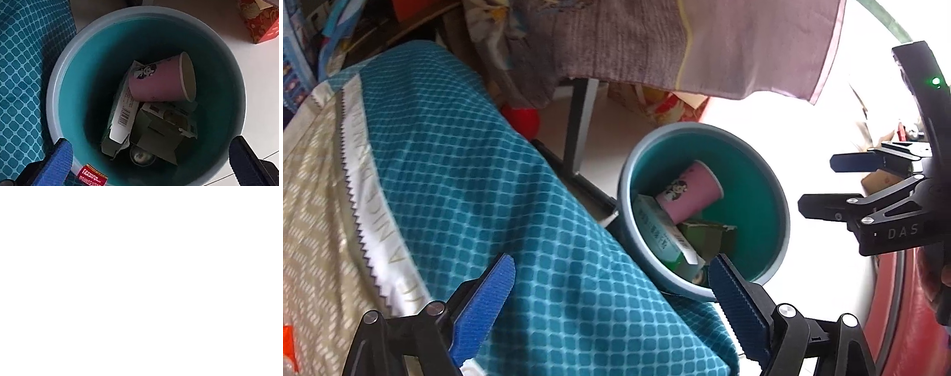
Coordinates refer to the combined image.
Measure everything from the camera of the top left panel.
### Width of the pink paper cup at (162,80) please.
5.8 cm

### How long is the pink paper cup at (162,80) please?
9.8 cm

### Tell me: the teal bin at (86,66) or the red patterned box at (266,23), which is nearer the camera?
the teal bin

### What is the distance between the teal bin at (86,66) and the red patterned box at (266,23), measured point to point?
56.5 cm

